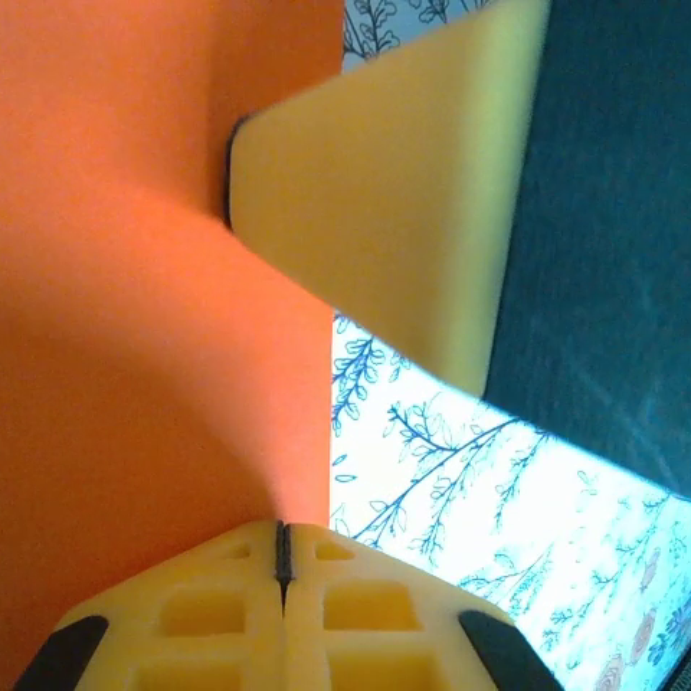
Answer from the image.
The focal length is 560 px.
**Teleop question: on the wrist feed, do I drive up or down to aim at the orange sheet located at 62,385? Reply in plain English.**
Should be up.

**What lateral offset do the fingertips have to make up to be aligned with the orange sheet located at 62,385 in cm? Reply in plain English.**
Something like 2.7 centimetres to the left.

